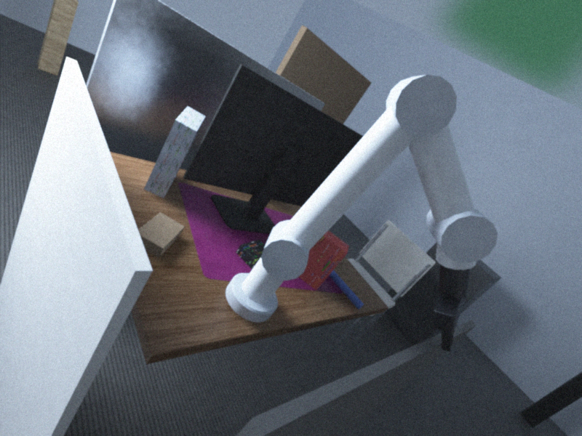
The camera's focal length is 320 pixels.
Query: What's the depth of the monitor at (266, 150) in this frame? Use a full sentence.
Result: The distance between the lens and the monitor at (266, 150) is 950 mm.
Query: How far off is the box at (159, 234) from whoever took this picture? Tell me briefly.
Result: The depth at the box at (159, 234) is 731 mm.
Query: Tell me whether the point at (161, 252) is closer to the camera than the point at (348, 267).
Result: yes
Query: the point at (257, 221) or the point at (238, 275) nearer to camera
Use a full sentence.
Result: Looking at the point at (257, 221) and the point at (238, 275), what sits nearer the lens is the point at (238, 275).
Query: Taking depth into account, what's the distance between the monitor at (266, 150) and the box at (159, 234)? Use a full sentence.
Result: A string stretched from the monitor at (266, 150) to the box at (159, 234) would measure 392 mm.
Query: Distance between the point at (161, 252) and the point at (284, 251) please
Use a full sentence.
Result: The segment joining the point at (161, 252) and the point at (284, 251) has a length of 278 mm.
